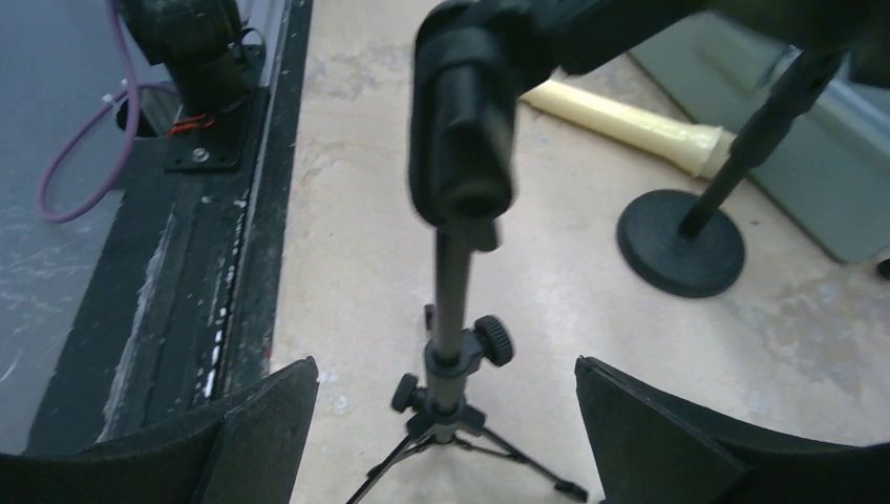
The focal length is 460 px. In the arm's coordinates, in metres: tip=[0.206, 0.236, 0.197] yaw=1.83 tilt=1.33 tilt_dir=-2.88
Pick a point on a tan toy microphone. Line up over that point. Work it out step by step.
Tan toy microphone: pixel (618, 122)
Spot straight below the gripper: (445, 369)
Error right in the picture ≈ 0.177 m
Error up in the picture ≈ 0.315 m
Picture right, in the arm's axes = (cos(yaw), sin(yaw)) = (cos(1.83), sin(1.83)) = (-0.256, 0.967)
Picture up, in the arm's axes = (-sin(yaw), cos(yaw)) = (-0.967, -0.256)
Move = error right × picture right + error up × picture up = 0.177 × (-0.256, 0.967) + 0.315 × (-0.967, -0.256) = (-0.350, 0.091) m
Goal = tip + move = (0.206, 0.236) + (-0.350, 0.091) = (-0.144, 0.327) m
Distance to move = √((-0.350)² + 0.091²) = 0.362 m
Already lined up (within 0.02 m)? 0.362 ≥ 0.02, so no
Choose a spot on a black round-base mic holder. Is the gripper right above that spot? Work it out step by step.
Black round-base mic holder: pixel (680, 247)
Spot straight below the gripper: (445, 369)
Error right in the picture ≈ 0.202 m
Error up in the picture ≈ 0.169 m
Picture right, in the arm's axes = (cos(yaw), sin(yaw)) = (cos(1.83), sin(1.83)) = (-0.256, 0.967)
Picture up, in the arm's axes = (-sin(yaw), cos(yaw)) = (-0.967, -0.256)
Move = error right × picture right + error up × picture up = 0.202 × (-0.256, 0.967) + 0.169 × (-0.967, -0.256) = (-0.215, 0.152) m
Goal = tip + move = (0.206, 0.236) + (-0.215, 0.152) = (-0.009, 0.388) m
Distance to move = √((-0.215)² + 0.152²) = 0.263 m
Lined up (within 0.02 m)? 0.263 ≥ 0.02, so no
